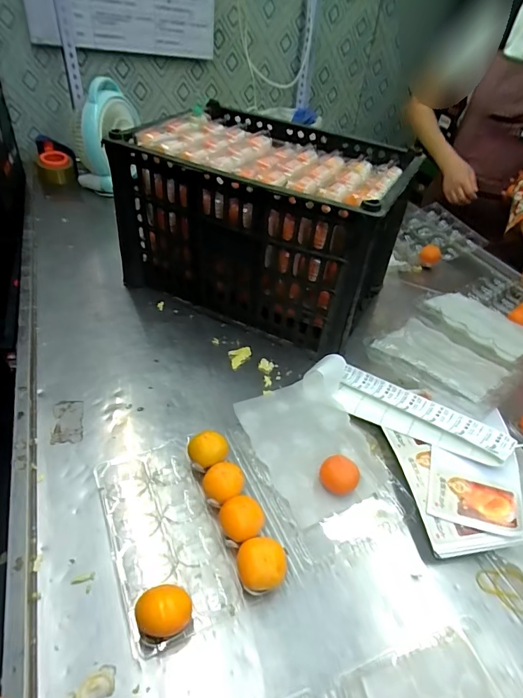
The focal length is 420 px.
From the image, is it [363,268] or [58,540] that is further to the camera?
[363,268]

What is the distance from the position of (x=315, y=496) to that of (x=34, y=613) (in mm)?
328

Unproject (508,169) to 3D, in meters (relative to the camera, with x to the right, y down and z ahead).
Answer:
(0.677, -0.491, 1.156)

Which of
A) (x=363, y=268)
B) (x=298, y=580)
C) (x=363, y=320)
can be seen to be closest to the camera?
(x=298, y=580)

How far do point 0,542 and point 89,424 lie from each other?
821mm

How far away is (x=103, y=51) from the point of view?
117.3cm

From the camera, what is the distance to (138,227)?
79.3cm

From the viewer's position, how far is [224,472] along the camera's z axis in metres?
0.51

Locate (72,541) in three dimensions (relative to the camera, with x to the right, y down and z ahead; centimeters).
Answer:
(-21.5, 21.8, 47.8)

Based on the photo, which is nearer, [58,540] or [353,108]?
[58,540]

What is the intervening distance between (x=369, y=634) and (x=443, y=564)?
12.9cm

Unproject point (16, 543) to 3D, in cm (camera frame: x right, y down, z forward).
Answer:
(-26.2, 20.8, 45.0)

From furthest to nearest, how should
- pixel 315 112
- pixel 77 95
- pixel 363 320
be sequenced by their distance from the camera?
pixel 315 112 > pixel 77 95 > pixel 363 320

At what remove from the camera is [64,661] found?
0.40 m

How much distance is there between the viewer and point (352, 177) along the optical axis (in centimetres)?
65.3

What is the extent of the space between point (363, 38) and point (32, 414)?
1.50 metres

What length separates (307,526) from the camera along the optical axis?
20.14 inches

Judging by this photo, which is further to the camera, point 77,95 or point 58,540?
point 77,95

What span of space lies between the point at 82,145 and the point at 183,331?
2.445ft

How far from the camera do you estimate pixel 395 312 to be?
2.955 feet

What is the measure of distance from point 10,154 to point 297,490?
116.7cm

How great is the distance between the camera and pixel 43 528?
487mm

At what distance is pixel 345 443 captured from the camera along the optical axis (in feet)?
1.97
